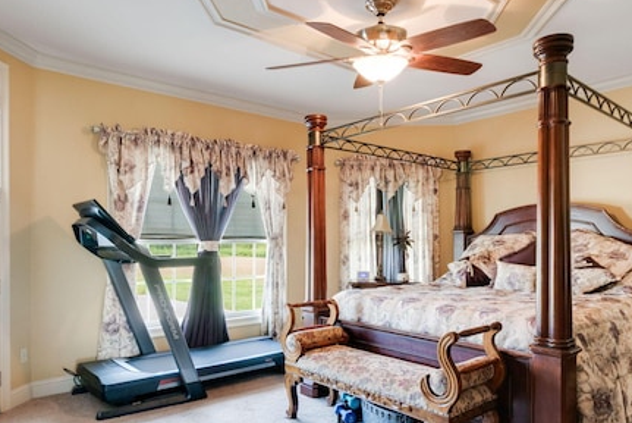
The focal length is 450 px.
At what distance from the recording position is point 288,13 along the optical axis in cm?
303

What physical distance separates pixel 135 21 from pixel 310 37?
121 cm

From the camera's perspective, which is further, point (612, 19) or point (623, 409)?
point (612, 19)

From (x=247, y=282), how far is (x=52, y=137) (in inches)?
89.0

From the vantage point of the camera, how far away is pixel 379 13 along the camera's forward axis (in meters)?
2.89

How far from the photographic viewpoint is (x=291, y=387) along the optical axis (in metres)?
3.14

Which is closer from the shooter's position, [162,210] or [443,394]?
[443,394]

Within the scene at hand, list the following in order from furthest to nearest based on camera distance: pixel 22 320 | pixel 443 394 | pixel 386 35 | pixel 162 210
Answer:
pixel 162 210, pixel 22 320, pixel 386 35, pixel 443 394

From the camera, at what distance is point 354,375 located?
2655 mm

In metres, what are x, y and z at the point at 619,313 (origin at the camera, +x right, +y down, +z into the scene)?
(1.95, 0.66, 2.84)

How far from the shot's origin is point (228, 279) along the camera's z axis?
4.75 metres

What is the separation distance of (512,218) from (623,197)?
1009 millimetres

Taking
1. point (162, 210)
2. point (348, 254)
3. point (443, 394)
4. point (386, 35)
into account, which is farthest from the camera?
point (348, 254)

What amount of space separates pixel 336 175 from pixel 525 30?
2.63 meters

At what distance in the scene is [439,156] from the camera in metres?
5.66

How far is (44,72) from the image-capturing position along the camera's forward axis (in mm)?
3747

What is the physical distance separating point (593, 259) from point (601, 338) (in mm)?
1413

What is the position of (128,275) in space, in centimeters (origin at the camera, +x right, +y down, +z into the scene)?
(-166, 57, 394)

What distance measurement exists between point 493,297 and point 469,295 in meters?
0.17

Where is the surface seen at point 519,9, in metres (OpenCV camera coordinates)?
(1.31, -1.28, 2.99)

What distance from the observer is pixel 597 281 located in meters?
3.42

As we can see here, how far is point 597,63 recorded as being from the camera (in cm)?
390

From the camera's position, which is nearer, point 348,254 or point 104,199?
point 104,199
